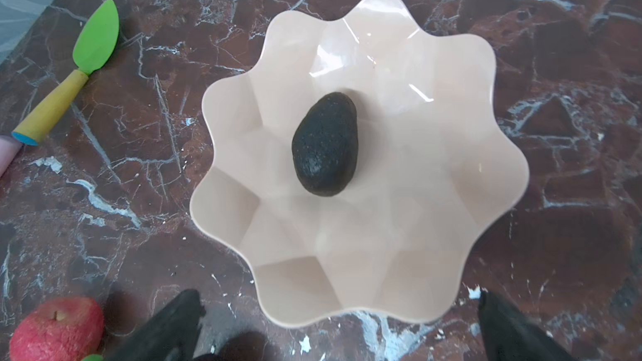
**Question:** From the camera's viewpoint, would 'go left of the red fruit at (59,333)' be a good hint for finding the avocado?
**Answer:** No.

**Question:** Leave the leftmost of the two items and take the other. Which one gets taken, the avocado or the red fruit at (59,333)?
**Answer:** The avocado.

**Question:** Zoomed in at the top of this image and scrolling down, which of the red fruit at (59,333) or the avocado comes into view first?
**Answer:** The avocado.

